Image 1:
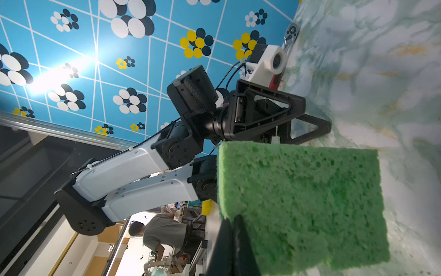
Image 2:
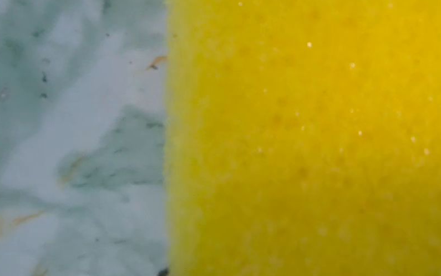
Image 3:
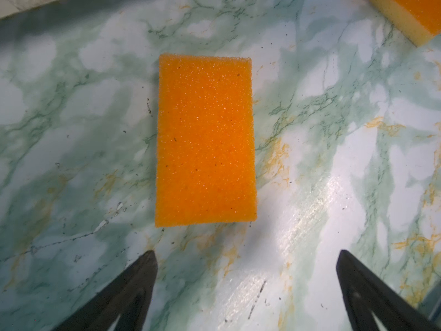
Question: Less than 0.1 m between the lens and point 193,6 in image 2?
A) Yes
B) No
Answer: A

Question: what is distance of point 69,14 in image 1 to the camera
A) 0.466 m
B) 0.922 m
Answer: A

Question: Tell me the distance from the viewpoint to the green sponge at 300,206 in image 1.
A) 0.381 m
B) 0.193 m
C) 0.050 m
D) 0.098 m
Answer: D

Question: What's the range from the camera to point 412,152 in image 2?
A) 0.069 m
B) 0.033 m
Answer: A

